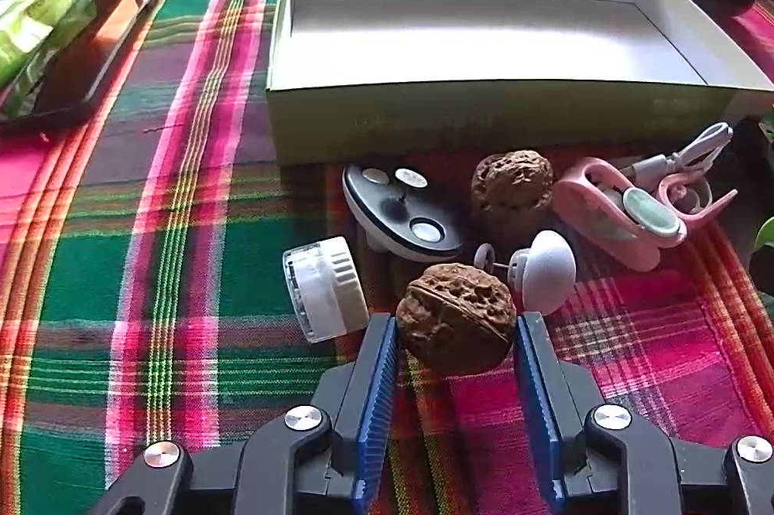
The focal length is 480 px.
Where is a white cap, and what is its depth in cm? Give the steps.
Location: (325, 286)
Edges: (312, 244), (339, 337)
Span in pixels = √((339 − 312)² + (337 − 244)²) = 97 px
Physical span ≈ 2.6 cm
Depth = focal length × physical span ÷ span in pixels = 480 × 2.6 ÷ 97 = 12.9 cm
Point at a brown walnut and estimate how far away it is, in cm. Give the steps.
Location: (456, 317)
Edges: (396, 319), (515, 319)
Span in pixels = 515 − 396 = 119 px
Physical span ≈ 2.9 cm
Depth = focal length × physical span ÷ span in pixels = 480 × 2.9 ÷ 119 = 11.7 cm
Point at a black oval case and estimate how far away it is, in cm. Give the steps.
Location: (405, 213)
Edges: (346, 202), (461, 227)
Span in pixels = √((461 − 346)² + (227 − 202)²) = 118 px
Physical span ≈ 3.6 cm
Depth = focal length × physical span ÷ span in pixels = 480 × 3.6 ÷ 118 = 14.6 cm
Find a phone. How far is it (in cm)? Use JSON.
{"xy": [75, 58], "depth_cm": 19.8}
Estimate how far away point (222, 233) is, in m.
0.15
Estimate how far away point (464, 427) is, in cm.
12.2
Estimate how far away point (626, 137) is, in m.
0.20
